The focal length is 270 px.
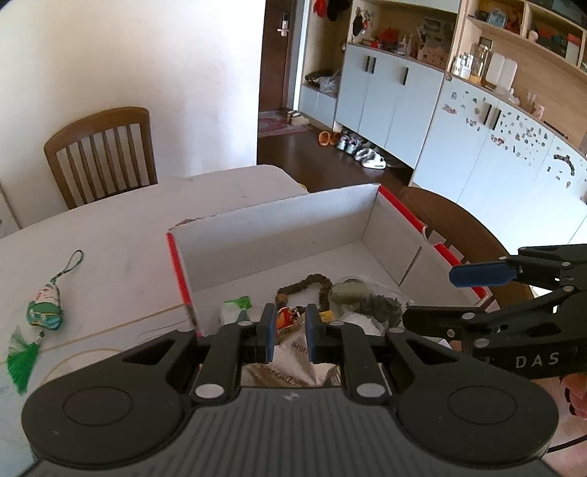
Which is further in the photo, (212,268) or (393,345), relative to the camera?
(212,268)

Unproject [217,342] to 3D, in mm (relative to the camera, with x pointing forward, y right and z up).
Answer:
(86, -24, -32)

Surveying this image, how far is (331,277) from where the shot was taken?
383mm

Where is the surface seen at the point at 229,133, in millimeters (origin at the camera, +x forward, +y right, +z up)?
(1232, -298, 538)

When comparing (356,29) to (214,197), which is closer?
(214,197)

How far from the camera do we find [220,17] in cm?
80.7

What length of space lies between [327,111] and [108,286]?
2.666m

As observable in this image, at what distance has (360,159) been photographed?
2243mm

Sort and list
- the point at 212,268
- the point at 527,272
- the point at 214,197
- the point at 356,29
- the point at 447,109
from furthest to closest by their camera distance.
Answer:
the point at 356,29
the point at 447,109
the point at 214,197
the point at 212,268
the point at 527,272

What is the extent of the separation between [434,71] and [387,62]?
0.432 metres

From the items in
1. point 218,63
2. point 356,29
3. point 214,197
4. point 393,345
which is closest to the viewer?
point 393,345

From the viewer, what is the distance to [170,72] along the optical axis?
879 mm

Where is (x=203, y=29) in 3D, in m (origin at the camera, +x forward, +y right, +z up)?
(0.814, -0.350, 0.865)

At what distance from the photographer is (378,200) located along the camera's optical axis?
0.373 metres

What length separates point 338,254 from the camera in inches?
16.27

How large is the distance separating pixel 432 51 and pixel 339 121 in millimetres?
1158

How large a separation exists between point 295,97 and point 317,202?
9.583 ft

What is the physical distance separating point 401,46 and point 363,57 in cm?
37.7

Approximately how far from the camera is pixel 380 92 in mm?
1889

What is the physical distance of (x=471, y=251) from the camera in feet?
1.586

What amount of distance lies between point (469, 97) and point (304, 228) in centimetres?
172.1

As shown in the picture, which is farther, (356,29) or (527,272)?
(356,29)

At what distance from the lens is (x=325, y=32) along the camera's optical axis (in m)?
2.307
